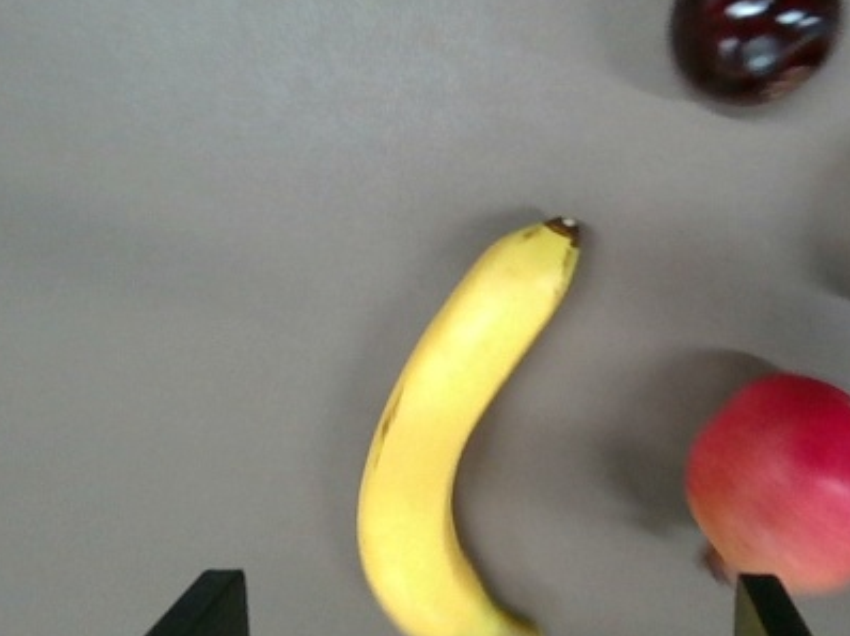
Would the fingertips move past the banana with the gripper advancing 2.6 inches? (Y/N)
N
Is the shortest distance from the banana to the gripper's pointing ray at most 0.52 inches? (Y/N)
N
